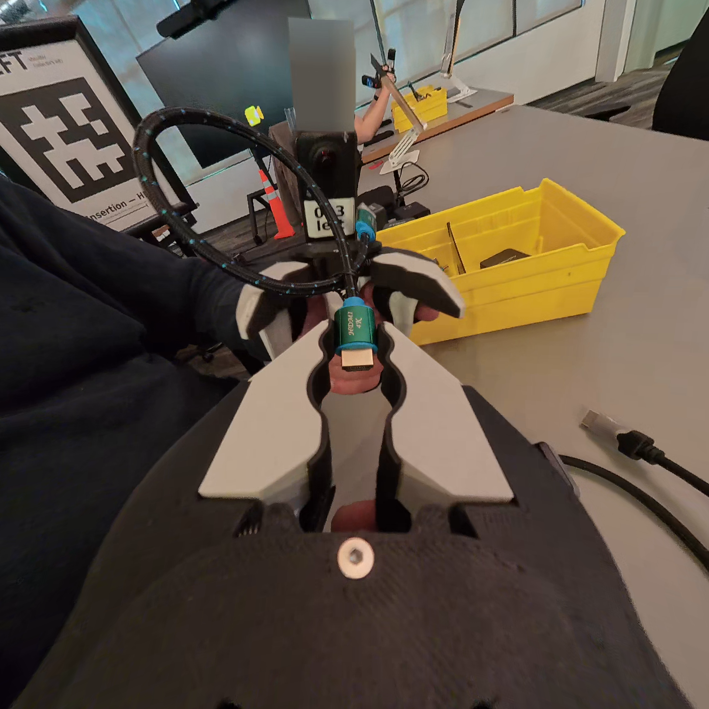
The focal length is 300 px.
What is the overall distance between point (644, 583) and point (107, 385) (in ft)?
1.516

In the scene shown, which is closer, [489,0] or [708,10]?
[708,10]

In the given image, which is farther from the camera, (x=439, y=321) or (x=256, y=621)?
(x=439, y=321)

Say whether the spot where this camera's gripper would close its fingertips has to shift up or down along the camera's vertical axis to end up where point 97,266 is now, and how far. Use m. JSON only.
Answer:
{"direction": "up", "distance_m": 0.086}

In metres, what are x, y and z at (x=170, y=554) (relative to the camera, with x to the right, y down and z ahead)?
(-0.033, 0.036, 0.053)

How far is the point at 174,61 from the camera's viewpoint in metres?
2.818

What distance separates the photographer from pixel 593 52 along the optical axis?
11.831 feet

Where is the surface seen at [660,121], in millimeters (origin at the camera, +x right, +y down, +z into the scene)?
(1001, -763, 975)

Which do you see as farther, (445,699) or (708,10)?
(708,10)

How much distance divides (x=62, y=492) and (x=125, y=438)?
2.21 inches

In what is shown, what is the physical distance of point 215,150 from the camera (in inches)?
129.80

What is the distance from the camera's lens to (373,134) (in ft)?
5.792

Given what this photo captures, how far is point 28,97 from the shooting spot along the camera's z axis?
478 millimetres

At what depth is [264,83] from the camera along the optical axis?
9.488 feet

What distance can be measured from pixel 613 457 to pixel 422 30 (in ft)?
17.171

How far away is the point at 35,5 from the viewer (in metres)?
3.110

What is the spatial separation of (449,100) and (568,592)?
2.545m

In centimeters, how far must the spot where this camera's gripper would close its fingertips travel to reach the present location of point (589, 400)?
27.2

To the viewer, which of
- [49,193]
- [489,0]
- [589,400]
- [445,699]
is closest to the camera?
[445,699]

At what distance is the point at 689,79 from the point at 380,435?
53.58 inches

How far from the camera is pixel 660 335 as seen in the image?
1.027ft

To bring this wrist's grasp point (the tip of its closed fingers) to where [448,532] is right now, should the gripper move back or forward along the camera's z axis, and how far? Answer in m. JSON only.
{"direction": "back", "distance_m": 0.095}

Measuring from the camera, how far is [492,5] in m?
3.441

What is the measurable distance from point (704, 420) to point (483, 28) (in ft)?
17.445

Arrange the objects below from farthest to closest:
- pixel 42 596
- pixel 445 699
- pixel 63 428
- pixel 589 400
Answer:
pixel 589 400 → pixel 63 428 → pixel 42 596 → pixel 445 699

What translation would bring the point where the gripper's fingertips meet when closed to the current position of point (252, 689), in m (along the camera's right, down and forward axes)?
(-0.013, 0.057, -0.115)

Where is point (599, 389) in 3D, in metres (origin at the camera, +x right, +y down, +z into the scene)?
(0.242, 0.034, 0.294)
